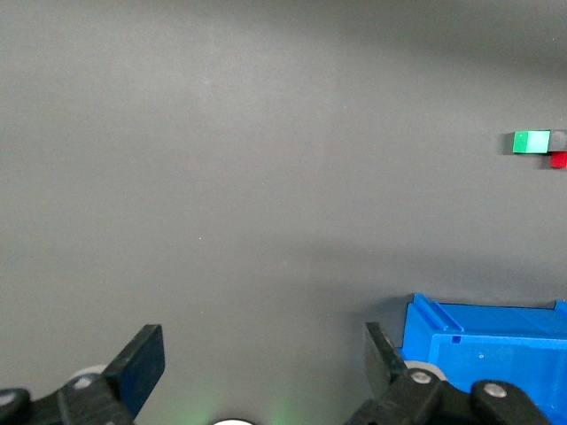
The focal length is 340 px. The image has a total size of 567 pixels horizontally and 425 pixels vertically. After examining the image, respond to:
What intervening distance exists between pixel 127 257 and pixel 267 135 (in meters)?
0.334

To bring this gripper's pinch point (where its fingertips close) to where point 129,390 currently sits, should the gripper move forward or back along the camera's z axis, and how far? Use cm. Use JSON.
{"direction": "back", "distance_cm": 4.5}

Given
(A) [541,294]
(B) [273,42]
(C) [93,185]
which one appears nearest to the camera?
(B) [273,42]

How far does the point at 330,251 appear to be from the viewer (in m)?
0.620

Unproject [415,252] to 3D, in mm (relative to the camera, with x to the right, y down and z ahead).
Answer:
(235, 66, 622)

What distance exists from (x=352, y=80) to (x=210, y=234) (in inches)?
14.07

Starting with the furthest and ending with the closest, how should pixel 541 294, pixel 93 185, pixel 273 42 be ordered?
pixel 541 294
pixel 93 185
pixel 273 42

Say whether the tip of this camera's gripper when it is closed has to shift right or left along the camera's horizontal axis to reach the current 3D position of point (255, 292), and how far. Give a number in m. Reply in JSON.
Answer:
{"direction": "left", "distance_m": 0.046}

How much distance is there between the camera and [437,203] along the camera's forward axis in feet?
1.987

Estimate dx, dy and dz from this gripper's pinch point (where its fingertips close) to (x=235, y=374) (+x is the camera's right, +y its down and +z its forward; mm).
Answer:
(-89, 247, 501)

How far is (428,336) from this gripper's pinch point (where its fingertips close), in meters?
0.452

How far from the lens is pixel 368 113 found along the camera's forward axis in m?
0.575

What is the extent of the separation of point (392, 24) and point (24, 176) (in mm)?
672

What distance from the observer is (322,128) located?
1.900ft

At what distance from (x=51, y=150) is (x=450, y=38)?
692 millimetres

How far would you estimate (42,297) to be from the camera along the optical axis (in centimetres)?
63.1

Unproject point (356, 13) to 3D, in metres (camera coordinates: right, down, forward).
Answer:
(0.113, -0.325, 0.545)

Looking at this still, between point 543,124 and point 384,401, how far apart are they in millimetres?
674

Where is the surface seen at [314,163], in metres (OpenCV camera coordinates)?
(0.049, -0.091, 0.590)

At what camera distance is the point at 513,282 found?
24.97 inches

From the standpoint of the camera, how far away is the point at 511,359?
2.162ft

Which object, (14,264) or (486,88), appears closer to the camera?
(486,88)

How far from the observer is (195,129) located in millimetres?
580

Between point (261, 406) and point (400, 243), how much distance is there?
16.63 inches

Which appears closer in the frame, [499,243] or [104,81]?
[104,81]

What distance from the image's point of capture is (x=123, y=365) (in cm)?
11.7
